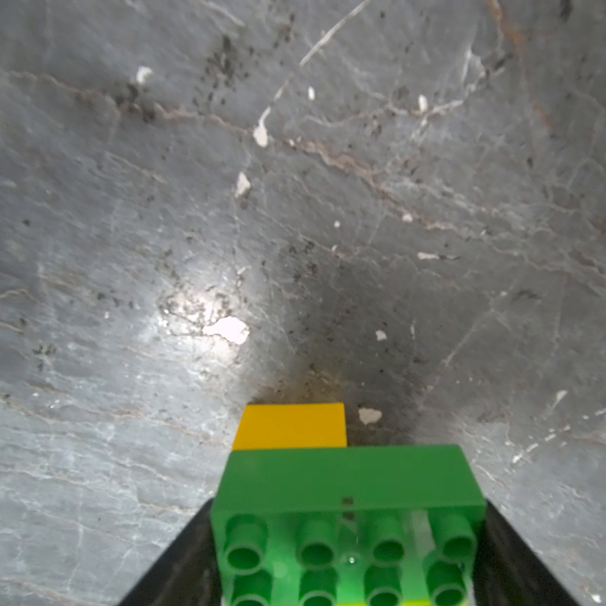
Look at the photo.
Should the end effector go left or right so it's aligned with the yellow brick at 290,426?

left

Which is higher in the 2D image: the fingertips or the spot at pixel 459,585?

the fingertips

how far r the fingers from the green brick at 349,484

8 millimetres

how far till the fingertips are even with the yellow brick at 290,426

15 millimetres

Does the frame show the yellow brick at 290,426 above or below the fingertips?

above

